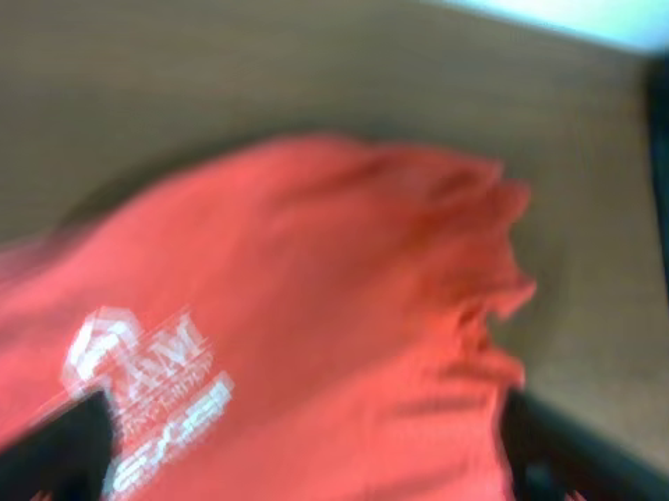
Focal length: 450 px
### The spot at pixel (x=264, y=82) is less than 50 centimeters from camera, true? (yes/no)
Yes

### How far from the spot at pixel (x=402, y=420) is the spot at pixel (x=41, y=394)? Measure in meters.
About 0.256 meters

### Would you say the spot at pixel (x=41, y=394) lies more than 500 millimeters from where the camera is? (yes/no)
No

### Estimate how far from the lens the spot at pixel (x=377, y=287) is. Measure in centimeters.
About 37.9 centimeters

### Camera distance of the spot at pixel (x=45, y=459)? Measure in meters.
About 0.069 meters

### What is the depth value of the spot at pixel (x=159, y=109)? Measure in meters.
About 0.326 meters

